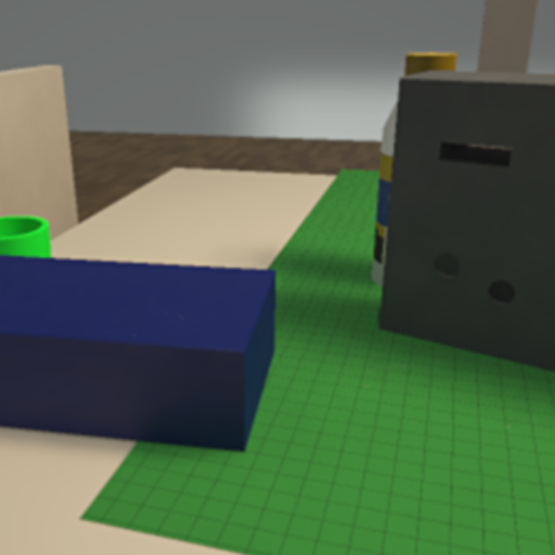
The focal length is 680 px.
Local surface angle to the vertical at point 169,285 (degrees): 90
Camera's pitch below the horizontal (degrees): 21
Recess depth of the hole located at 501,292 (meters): 0.007
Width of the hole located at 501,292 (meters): 0.013
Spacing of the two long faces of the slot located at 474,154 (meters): 0.009
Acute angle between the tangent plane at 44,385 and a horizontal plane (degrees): 90
